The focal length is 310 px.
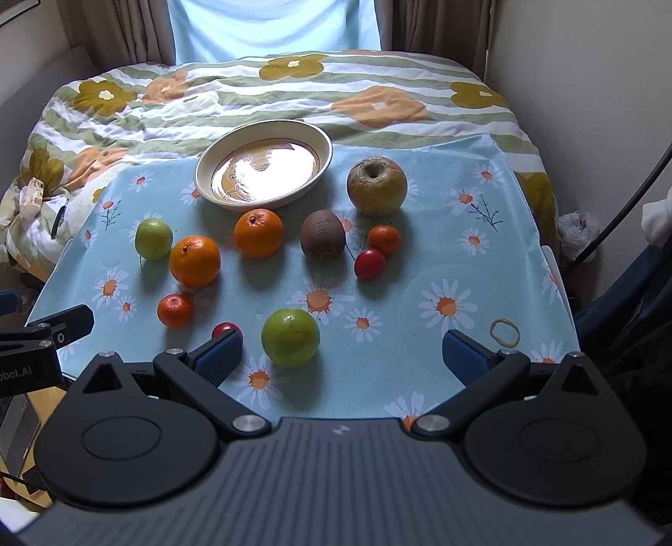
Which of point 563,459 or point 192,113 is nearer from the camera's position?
point 563,459

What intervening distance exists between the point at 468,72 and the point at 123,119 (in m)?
1.462

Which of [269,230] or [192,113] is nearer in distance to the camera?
[269,230]

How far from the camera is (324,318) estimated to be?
31.2 cm

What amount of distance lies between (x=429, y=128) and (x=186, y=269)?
746 millimetres

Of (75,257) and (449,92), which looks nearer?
(75,257)

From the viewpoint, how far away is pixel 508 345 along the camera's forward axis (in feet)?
0.928

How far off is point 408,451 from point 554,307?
1.019 ft

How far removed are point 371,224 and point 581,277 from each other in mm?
793

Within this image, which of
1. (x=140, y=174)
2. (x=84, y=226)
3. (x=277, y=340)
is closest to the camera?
(x=277, y=340)

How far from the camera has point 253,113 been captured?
0.897 m

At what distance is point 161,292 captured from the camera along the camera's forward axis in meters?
0.332

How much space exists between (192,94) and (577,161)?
4.577ft

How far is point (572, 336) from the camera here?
0.790 ft

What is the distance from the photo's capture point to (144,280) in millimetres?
343

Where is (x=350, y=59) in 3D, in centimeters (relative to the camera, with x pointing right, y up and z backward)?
(4.5, 80.9, -108.1)

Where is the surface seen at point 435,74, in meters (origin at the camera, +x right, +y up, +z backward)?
(0.377, 0.728, -1.039)

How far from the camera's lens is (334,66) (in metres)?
1.042

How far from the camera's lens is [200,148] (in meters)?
0.811

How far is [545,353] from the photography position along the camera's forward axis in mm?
259

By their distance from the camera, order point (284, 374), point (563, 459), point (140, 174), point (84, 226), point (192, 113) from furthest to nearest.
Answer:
point (192, 113), point (140, 174), point (84, 226), point (284, 374), point (563, 459)

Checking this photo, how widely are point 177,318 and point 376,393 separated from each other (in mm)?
214

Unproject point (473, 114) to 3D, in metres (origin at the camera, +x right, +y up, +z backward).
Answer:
(0.414, 0.448, -0.833)
